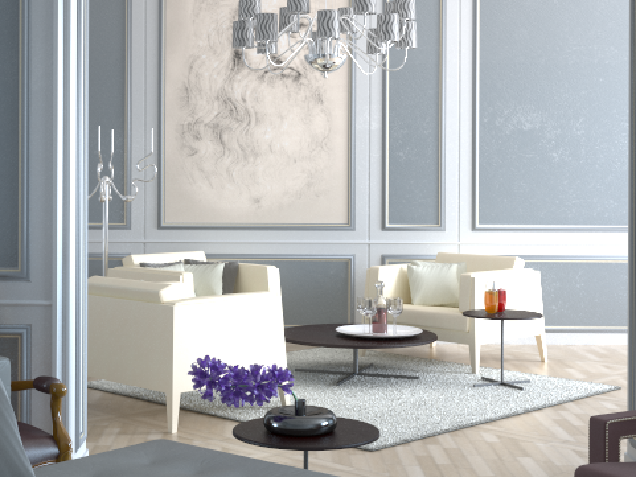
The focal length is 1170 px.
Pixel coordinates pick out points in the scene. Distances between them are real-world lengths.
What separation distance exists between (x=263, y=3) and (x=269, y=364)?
3.01 meters

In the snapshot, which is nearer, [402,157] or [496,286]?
[496,286]

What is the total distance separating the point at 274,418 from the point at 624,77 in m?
5.18

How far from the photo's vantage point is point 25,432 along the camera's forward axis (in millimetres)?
3581

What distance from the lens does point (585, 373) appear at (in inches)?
264

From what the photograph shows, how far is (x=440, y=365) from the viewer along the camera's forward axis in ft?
22.4

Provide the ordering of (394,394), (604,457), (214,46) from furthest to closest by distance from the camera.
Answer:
(214,46) → (394,394) → (604,457)

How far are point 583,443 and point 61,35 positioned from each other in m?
2.70

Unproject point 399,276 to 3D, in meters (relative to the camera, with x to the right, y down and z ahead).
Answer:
(0.50, 0.23, 7.19)

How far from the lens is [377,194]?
7.70 meters

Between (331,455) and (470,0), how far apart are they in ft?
12.9

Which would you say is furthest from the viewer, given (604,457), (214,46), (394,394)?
(214,46)

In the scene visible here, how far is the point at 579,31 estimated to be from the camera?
25.2 ft

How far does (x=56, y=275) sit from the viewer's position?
4.01m

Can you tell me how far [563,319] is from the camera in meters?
7.79

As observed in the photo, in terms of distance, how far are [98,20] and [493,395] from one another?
359 cm

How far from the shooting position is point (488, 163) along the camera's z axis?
7.71m

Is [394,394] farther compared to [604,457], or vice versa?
[394,394]

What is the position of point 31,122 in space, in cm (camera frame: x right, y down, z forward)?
(-99, -40, 398)

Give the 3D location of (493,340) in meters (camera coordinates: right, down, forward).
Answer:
(0.99, 0.57, 6.70)

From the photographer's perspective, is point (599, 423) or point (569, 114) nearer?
point (599, 423)

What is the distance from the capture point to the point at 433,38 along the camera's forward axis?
25.1 ft

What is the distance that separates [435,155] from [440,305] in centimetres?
108
